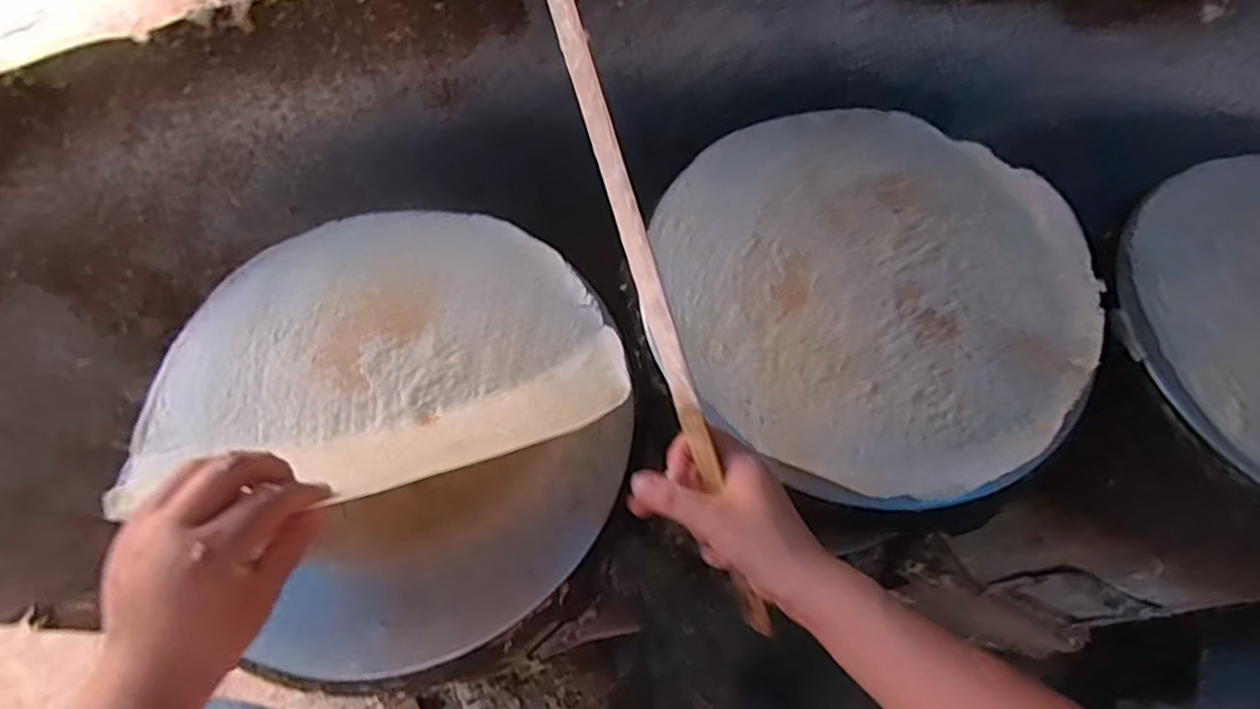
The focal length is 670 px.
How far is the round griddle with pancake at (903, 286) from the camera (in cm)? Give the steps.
Edges: (664, 288), (1104, 288)
True size ≈ 37.1 cm
Size in the image = 1104 - 664 = 440 px
Depth = focal length * true size / size in the image = 670 * 37.1 / 440 = 56.5 cm
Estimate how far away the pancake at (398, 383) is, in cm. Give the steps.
Edges: (103, 502), (622, 346)
True size ≈ 40.7 cm
Size in the image = sqrt((622 - 103)^2 + (502 - 346)^2) = 542 px
Depth = focal length * true size / size in the image = 670 * 40.7 / 542 = 50.3 cm
